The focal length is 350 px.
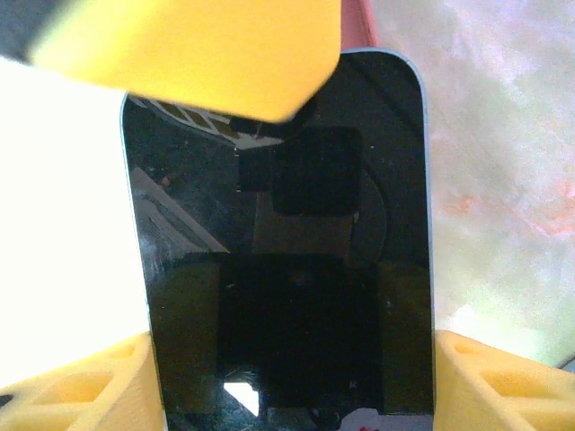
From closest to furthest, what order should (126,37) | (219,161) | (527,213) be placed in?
(126,37) → (219,161) → (527,213)

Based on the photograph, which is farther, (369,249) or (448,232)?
(448,232)

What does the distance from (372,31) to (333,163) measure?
107 millimetres

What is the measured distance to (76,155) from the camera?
0.551 ft

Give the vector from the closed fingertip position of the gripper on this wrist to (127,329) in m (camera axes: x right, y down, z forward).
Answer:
(-0.084, 0.020, 0.082)

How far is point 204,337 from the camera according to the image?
0.280 feet

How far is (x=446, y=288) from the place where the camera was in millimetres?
169

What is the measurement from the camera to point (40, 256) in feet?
0.566

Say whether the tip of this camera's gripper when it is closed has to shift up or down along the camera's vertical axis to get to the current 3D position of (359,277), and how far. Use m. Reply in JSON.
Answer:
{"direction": "up", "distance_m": 0.022}

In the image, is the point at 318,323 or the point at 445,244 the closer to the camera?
the point at 318,323

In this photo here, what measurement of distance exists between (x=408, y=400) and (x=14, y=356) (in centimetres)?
19.5

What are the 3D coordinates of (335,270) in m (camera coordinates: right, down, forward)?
(0.011, 0.013, 0.084)

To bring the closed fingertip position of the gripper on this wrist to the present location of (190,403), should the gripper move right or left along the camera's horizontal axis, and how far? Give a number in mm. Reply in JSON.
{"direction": "left", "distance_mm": 26}

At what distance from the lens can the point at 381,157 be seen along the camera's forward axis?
0.081 m

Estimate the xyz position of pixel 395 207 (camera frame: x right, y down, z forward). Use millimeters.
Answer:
(25, -2, 82)

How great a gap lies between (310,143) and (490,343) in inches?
6.02

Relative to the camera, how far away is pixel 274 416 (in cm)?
8.7

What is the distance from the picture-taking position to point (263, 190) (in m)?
0.082

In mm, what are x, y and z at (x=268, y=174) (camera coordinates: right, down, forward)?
(-5, -10, 82)

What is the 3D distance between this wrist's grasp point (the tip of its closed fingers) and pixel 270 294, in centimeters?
2.1

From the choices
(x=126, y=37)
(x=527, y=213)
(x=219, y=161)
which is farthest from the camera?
(x=527, y=213)

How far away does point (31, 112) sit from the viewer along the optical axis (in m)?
0.167

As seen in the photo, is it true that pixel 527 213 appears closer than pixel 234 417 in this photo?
No

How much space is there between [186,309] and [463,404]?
64mm

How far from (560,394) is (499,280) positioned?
0.118 m

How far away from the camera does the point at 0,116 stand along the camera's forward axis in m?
0.167

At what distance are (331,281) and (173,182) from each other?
0.144 feet
